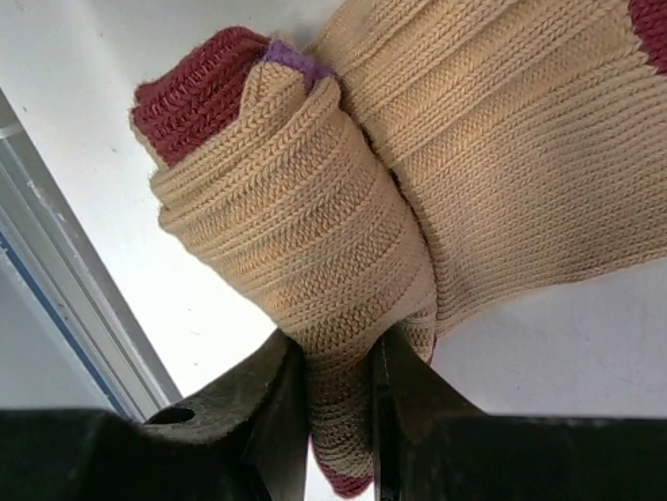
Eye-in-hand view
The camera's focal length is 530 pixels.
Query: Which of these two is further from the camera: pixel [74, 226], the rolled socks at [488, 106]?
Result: pixel [74, 226]
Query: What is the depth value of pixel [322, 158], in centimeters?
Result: 9.9
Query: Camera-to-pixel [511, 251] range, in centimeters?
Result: 11.2
